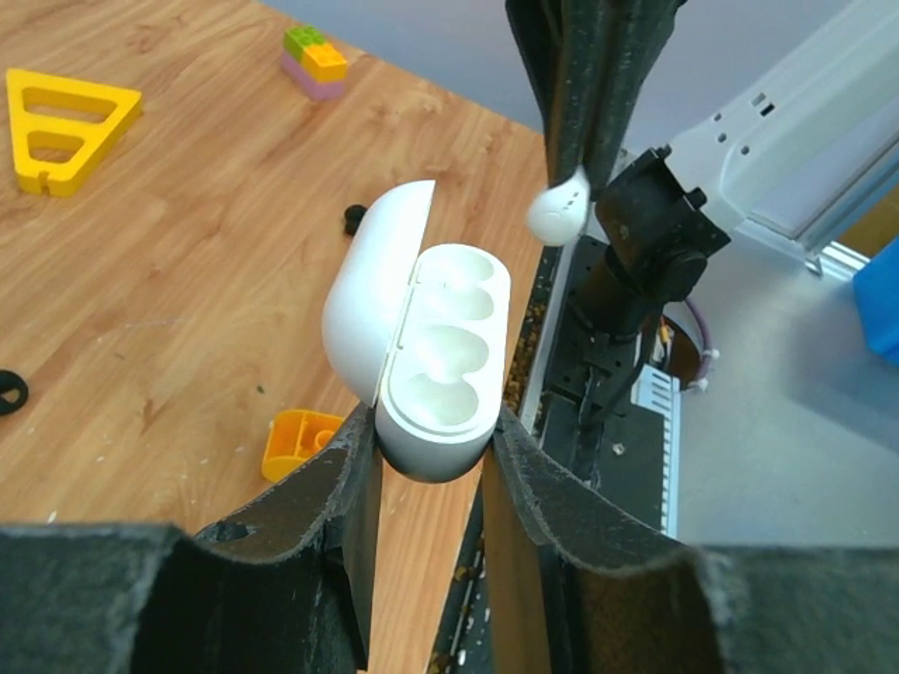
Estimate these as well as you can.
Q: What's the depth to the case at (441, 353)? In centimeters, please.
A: 12.3
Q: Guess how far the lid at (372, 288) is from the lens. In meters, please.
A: 0.115
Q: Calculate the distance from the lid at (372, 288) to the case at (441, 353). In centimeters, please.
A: 2.0
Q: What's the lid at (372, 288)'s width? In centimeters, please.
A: 1.4
